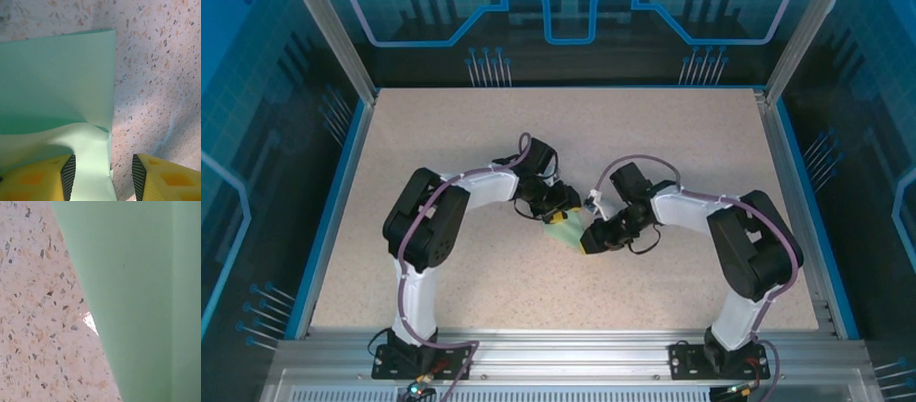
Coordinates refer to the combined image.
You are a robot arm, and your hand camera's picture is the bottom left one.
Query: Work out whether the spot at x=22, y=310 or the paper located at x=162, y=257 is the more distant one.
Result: spot at x=22, y=310
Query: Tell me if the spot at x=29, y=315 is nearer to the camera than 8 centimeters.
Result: No
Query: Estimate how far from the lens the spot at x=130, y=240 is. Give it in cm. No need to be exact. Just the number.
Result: 11
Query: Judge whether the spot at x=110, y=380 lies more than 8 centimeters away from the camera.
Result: Yes
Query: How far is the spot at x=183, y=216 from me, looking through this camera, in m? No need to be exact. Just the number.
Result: 0.10
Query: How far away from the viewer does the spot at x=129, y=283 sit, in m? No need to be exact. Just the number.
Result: 0.11
